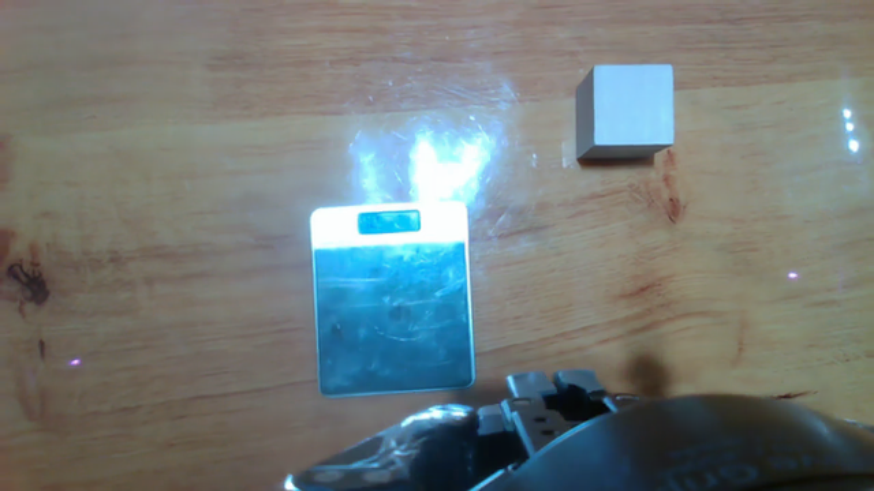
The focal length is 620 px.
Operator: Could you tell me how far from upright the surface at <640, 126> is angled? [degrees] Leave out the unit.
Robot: 88
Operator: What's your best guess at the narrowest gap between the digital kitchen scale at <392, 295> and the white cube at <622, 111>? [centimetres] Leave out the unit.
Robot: 8.2
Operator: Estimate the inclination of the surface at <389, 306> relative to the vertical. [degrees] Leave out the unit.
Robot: 88
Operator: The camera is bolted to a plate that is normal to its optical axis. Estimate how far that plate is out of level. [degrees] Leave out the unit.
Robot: 2
